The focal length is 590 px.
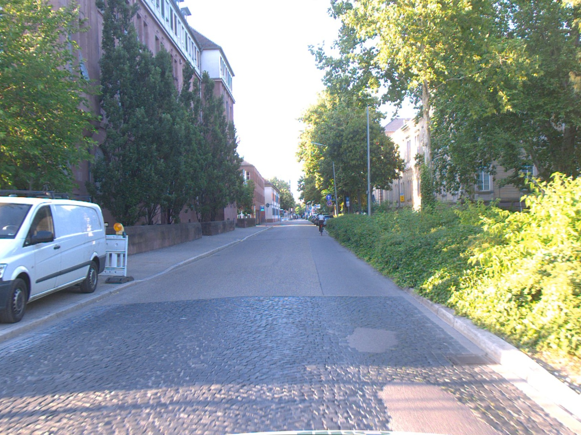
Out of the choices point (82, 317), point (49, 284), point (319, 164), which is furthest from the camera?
point (319, 164)

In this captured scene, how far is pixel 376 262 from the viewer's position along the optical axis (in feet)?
55.8

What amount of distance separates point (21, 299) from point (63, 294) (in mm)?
1728

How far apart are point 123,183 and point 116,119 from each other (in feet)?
8.90

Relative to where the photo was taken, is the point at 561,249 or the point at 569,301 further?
the point at 561,249

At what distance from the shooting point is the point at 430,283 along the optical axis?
10.6m

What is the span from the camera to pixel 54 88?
14.3m

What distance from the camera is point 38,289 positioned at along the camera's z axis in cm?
983

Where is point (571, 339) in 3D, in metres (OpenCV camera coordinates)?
(2.83, 1.18, 5.82)

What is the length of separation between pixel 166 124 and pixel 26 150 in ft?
47.6

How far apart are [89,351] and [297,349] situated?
2.86m

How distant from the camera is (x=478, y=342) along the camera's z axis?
730cm

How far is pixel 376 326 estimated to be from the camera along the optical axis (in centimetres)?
887

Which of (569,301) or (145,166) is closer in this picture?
(569,301)

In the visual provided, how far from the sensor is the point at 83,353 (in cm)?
762

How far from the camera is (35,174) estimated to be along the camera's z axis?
13.6m

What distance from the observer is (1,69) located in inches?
461

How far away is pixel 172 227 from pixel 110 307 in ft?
80.9

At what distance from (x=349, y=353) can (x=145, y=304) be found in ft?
20.1

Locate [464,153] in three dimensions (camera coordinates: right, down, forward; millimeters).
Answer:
(13152, -4578, 43676)

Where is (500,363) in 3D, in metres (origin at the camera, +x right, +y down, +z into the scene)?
(2.32, 1.54, 6.42)

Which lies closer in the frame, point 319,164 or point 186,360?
point 186,360

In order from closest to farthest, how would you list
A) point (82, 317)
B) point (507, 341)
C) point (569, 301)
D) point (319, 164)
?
point (569, 301) < point (507, 341) < point (82, 317) < point (319, 164)
